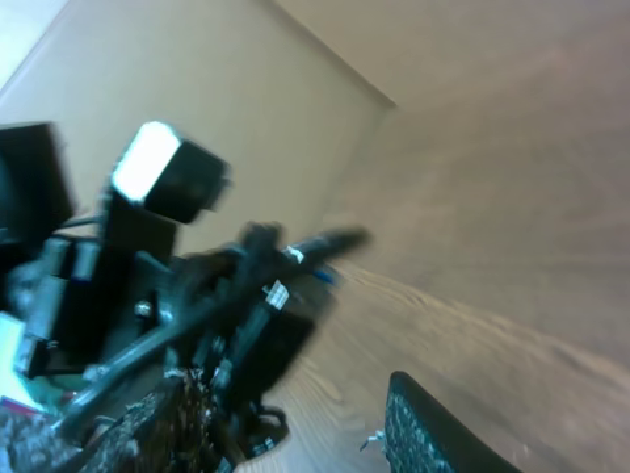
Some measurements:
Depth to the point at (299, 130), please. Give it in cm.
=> Estimated at 96.8 cm.
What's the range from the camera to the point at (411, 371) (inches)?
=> It's roughly 18.1 in from the lens.
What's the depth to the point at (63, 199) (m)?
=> 0.239 m or so.
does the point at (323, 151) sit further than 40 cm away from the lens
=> Yes
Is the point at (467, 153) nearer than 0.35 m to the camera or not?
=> No
